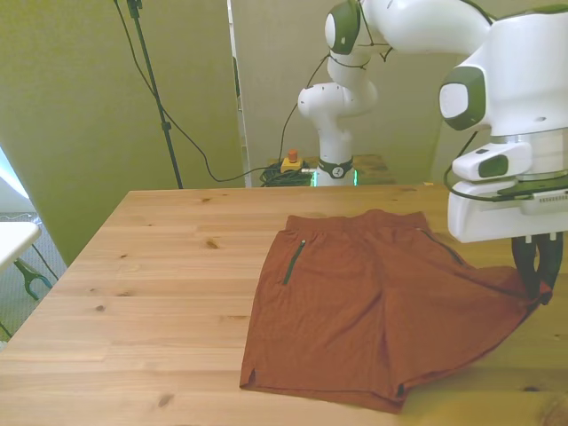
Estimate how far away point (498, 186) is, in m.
0.404
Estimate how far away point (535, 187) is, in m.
0.399
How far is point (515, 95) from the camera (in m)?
0.380
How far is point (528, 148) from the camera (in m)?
0.381
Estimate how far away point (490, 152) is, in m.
0.418
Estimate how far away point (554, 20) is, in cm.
34.9
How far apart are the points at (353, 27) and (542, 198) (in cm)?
49.1
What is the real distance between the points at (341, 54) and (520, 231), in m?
0.537
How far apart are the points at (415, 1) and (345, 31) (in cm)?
18.5
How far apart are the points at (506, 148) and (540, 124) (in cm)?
3.9
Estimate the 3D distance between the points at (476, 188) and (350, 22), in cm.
47.5
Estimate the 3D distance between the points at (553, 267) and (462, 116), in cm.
21.7
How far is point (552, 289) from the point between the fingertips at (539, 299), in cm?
2.3
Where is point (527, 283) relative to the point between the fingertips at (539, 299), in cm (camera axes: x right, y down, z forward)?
-1.8, -2.1, -0.4
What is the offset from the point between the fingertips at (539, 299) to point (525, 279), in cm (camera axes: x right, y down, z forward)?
-1.9, -2.7, -0.3
